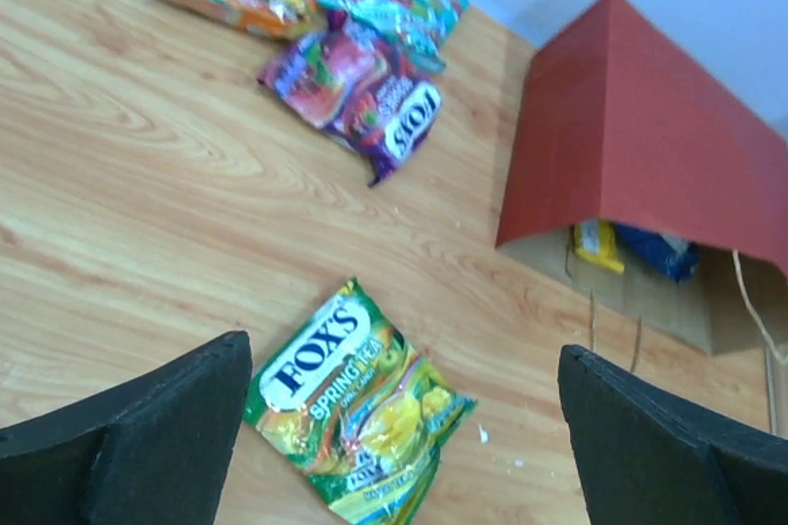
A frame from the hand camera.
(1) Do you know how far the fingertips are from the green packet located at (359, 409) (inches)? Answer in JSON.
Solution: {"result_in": 9.0}
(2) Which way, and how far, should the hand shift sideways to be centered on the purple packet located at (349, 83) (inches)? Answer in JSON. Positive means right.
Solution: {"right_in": -2.1}
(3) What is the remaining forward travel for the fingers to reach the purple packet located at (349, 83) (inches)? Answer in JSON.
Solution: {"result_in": 12.9}
